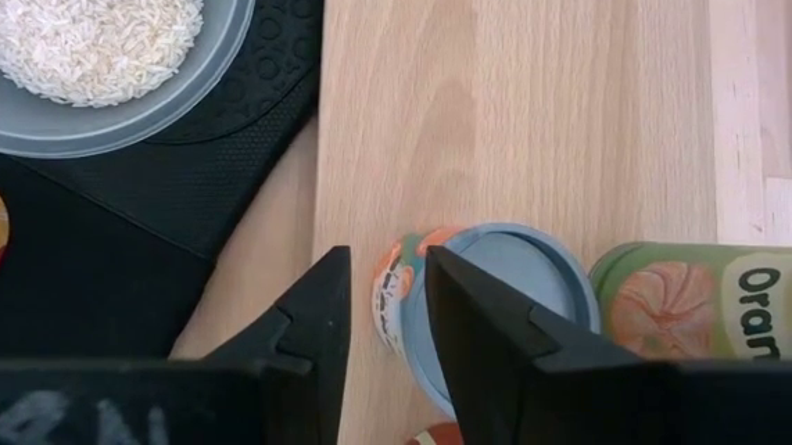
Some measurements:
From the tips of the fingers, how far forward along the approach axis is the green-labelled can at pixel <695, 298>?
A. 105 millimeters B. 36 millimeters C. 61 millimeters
B
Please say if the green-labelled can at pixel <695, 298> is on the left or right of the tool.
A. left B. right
B
